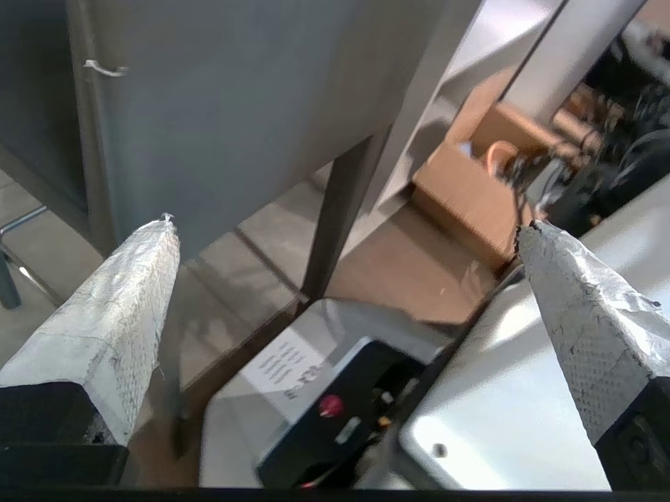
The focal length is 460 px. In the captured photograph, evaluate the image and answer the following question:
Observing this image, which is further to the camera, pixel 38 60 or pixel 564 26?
pixel 564 26

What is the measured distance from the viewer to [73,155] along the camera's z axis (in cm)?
32.3

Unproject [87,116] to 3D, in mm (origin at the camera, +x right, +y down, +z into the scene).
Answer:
(-108, -59, 191)

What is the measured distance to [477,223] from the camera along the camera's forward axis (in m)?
1.040

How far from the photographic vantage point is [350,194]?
58.4 centimetres

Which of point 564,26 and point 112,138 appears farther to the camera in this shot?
point 564,26

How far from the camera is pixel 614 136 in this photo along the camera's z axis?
46.10 inches

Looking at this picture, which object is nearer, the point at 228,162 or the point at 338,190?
the point at 228,162

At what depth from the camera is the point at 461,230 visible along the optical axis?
1.081 meters

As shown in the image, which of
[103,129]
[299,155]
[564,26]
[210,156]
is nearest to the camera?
[103,129]

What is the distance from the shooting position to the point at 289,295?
38.98 inches

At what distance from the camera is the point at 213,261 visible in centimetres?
97.5

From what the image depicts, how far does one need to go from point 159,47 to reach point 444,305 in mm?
1022

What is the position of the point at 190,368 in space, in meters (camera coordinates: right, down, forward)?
(-0.269, 0.219, 0.825)

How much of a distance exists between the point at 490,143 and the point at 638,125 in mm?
370

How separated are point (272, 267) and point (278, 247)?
64 millimetres

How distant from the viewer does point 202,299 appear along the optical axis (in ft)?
2.994

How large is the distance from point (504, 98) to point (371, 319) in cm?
87.5

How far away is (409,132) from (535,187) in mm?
444

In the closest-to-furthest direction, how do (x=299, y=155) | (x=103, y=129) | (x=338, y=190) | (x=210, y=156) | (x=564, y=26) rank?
1. (x=103, y=129)
2. (x=210, y=156)
3. (x=299, y=155)
4. (x=338, y=190)
5. (x=564, y=26)

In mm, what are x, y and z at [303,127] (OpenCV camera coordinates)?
(-24, -94, 344)

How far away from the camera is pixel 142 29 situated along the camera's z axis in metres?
0.167
